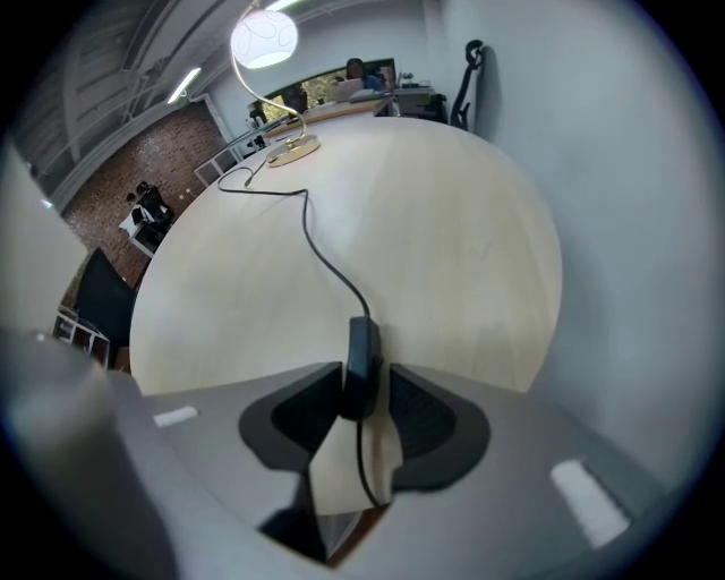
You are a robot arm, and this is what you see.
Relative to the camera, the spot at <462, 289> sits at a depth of 12.6cm.
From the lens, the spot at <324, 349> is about 12.3cm away.
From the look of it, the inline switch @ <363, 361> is 10.0cm from the camera.
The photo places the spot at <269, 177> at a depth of 33.7cm.
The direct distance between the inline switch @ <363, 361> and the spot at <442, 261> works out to 10.5cm.
